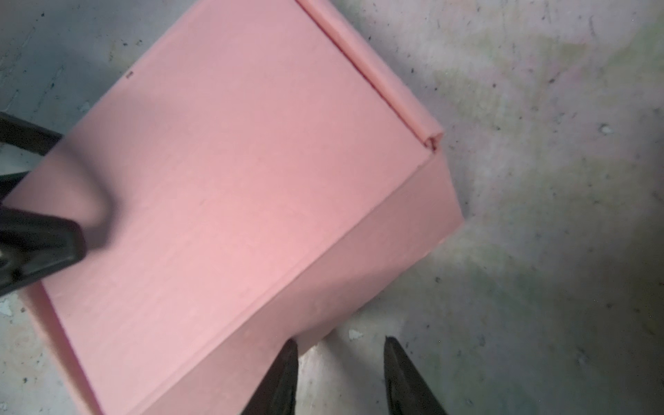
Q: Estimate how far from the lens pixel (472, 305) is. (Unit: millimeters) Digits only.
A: 102
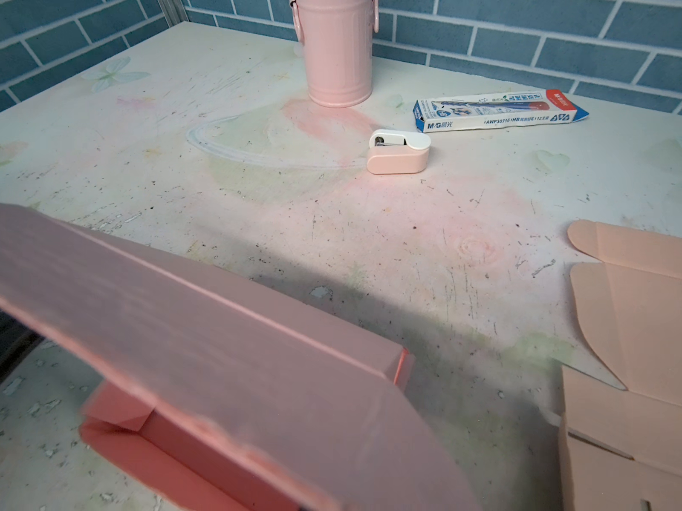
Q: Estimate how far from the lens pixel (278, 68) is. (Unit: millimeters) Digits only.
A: 488
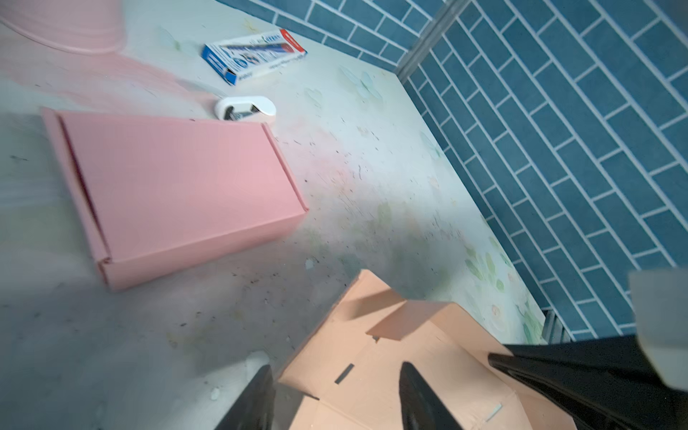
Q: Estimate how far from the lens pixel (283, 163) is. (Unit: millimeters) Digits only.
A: 241
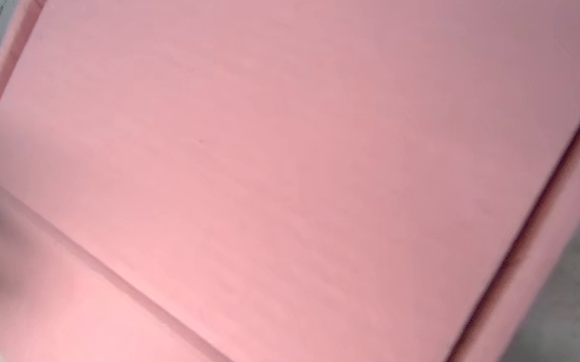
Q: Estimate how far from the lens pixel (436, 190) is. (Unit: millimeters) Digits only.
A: 87
